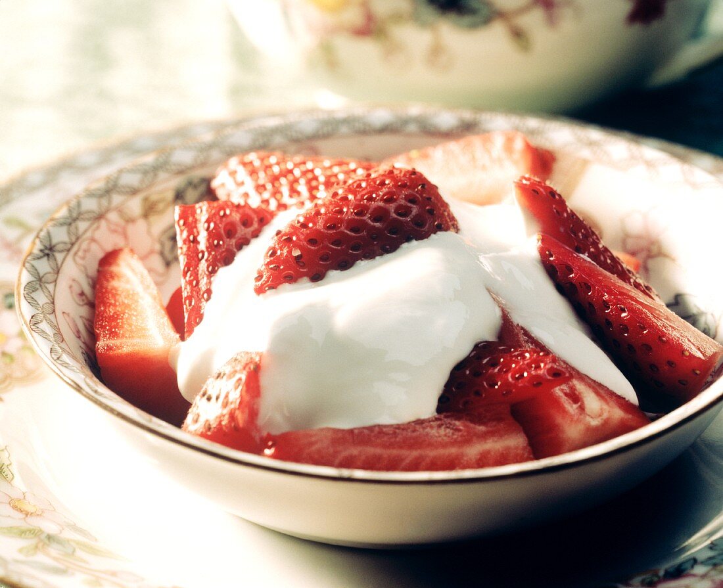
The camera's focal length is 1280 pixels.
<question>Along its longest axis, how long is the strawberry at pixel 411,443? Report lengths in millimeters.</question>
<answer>around 39 mm</answer>
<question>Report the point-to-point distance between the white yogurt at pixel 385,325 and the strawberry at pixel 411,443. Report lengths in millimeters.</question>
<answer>around 20 mm</answer>
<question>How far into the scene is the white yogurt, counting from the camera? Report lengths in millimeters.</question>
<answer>around 201 mm</answer>
